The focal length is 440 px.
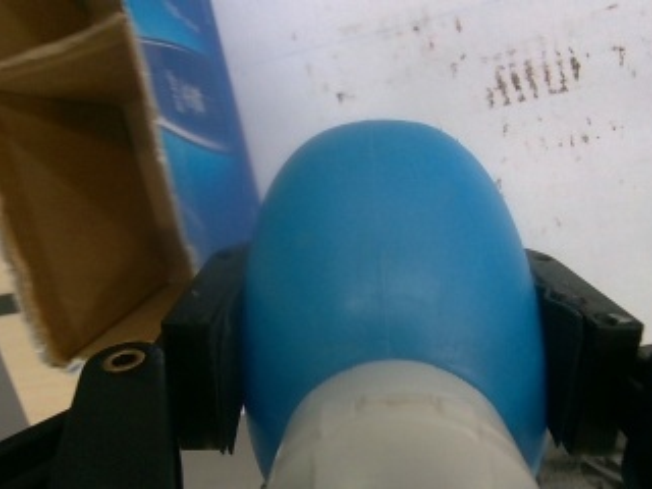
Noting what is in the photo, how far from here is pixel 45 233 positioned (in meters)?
0.251

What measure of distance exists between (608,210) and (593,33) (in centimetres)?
13.7

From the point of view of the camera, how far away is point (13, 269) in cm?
22.5

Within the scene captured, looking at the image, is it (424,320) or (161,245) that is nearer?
(424,320)

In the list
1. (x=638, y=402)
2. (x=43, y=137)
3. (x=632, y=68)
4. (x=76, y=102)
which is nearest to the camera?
(x=638, y=402)

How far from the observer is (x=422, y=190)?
0.079m

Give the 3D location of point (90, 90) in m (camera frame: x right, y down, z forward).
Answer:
(-0.152, -0.100, 0.285)

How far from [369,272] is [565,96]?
0.342m

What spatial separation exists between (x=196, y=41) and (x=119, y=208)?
0.135m

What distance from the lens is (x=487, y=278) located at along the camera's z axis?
2.95 inches

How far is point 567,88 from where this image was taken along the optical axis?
33.7cm

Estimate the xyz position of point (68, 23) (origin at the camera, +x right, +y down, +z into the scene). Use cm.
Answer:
(-18.6, -15.9, 31.7)

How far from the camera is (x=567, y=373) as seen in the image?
0.075 meters

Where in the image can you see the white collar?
(390, 428)

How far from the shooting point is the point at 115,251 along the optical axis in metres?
0.315

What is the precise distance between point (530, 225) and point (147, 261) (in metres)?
0.314

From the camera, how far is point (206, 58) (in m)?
0.302

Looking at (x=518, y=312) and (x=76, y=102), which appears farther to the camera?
(x=76, y=102)
